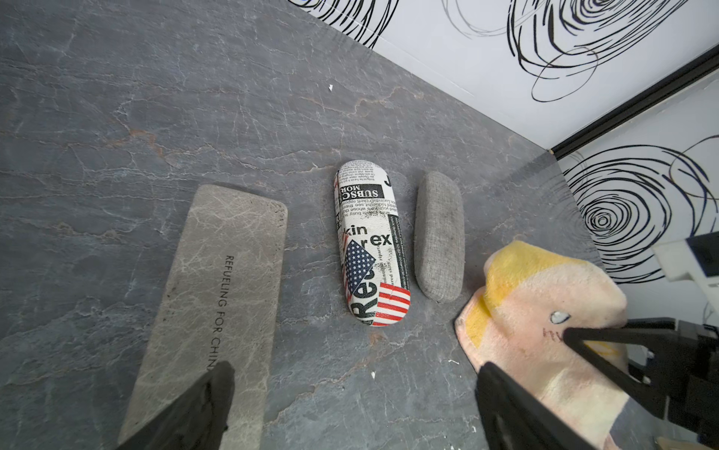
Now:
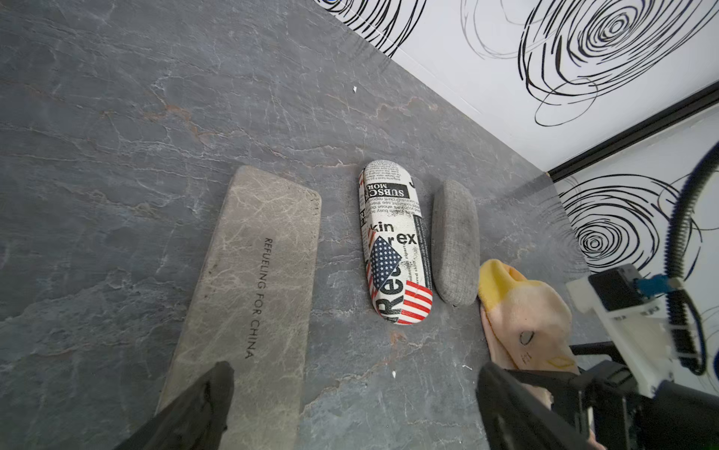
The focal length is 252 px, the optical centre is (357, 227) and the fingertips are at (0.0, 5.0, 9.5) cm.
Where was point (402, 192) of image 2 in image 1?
[376, 193]
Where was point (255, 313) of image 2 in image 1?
[215, 331]
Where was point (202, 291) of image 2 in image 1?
[161, 314]
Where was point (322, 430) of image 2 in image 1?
[297, 434]
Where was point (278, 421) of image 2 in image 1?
[240, 434]
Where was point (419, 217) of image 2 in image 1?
[395, 216]
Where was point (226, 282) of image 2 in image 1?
[185, 304]
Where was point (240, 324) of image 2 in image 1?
[201, 343]
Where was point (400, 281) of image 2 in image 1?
[374, 284]
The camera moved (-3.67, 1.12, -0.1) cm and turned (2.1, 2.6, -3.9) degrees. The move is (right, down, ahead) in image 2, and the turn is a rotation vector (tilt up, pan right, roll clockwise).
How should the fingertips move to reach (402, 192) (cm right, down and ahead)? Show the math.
In image 1: (376, 193)
Lens distortion: small
Corrected for the turn = (376, 193) rotated by (-2.1, -2.6, 3.9) degrees = (366, 203)
Shift in x = 366 - 402 = -36 px
Pixels from centre = 366 - 357 = 9 px
Depth = (focal length · move right - pixels from centre · move ahead) / shift = (252 · (-3.67) - 9 · (-0.1)) / (-36) = (-924.84 - (-0.9)) / (-36) = -923.94 / (-36) = 25.7 cm
Right of the camera ≈ 4.7 cm
Down from the camera ≈ -3.3 cm
From the fingertips = (right, down, depth) - fingertips = (4.7, -3.3, 25.7) - (0.0, 5.0, 9.5) = (4.7, -8.3, 16.2) cm
Is that point where the fingertips would close? no
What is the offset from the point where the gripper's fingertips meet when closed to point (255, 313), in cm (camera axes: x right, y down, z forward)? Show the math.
In image 1: (215, 331)
Lens distortion: small
Corrected for the turn = (215, 331) rotated by (-2.1, -2.6, 3.9) degrees = (190, 334)
Shift in x = 190 - 255 = -65 px
Pixels from centre = 190 - 357 = -167 px
Depth = (focal length · move right - pixels from centre · move ahead) / shift = (252 · (-3.67) - (-167) · (-0.1)) / (-65) = (-924.84 - 16.7) / (-65) = -941.54 / (-65) = 14.5 cm
Right of the camera ≈ -5.9 cm
Down from the camera ≈ 4.6 cm
From the fingertips = (right, down, depth) - fingertips = (-5.9, 4.6, 14.5) - (0.0, 5.0, 9.5) = (-5.9, -0.4, 5.0) cm
Is that point where the fingertips would close? no
